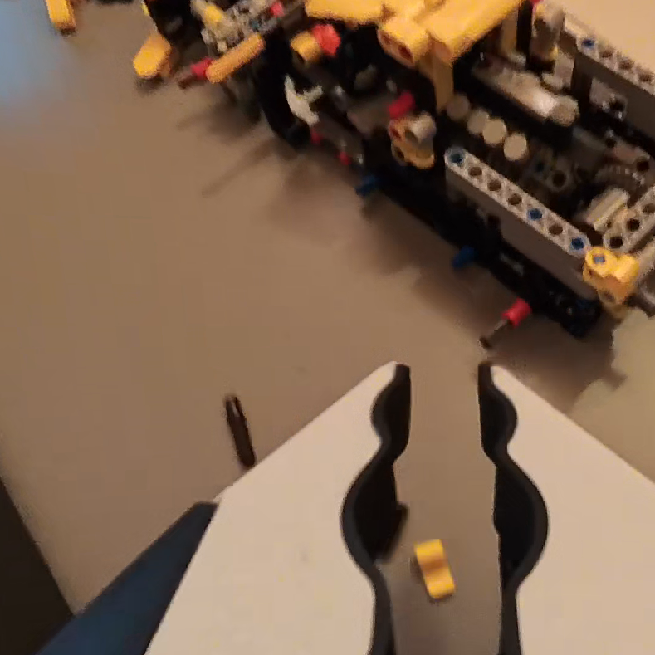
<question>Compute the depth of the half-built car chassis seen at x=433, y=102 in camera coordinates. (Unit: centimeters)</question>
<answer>Roughly 22.9 cm.</answer>
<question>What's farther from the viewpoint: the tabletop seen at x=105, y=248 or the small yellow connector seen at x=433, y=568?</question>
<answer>The tabletop.</answer>
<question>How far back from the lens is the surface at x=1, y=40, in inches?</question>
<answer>Roughly 13.9 in.</answer>
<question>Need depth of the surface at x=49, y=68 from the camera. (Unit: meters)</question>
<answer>Roughly 0.338 m.</answer>
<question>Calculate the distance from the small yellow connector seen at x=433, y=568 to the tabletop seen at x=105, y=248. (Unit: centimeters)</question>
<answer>Roughly 17.3 cm.</answer>
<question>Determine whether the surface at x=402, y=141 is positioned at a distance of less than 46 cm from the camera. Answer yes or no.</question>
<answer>Yes.</answer>
